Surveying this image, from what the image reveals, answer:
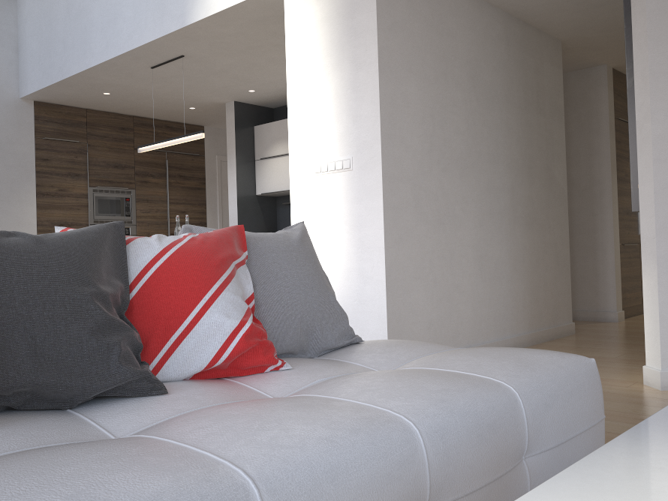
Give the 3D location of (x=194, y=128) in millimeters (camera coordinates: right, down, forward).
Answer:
(-1827, -1593, 8659)

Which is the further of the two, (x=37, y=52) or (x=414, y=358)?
(x=37, y=52)

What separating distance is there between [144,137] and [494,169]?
16.1 feet

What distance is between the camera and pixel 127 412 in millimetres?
1362

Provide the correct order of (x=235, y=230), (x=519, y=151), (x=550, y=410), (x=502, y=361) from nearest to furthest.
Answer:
(x=550, y=410)
(x=502, y=361)
(x=235, y=230)
(x=519, y=151)

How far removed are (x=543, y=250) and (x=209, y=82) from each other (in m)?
3.61

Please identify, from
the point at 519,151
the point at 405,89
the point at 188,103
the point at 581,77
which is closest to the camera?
the point at 405,89

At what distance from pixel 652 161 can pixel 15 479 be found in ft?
10.8

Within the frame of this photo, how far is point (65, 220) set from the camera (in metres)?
7.34

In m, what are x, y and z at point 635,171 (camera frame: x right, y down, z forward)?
(1.62, -0.43, 3.58)

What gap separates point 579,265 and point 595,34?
228cm

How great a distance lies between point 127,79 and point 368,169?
11.8 ft

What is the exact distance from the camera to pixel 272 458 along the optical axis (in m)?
1.06

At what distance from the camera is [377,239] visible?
3803mm

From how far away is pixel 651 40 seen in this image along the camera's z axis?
11.1ft

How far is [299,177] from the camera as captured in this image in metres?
4.21

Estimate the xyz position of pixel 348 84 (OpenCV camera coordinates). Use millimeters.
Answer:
(86, -983, 3925)

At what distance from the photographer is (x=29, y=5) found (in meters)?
6.81

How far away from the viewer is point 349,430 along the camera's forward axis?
47.3 inches

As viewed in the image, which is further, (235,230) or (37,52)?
(37,52)

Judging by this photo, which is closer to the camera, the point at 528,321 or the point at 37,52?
the point at 528,321

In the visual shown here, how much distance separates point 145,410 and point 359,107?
2.81m

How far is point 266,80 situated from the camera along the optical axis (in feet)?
21.7
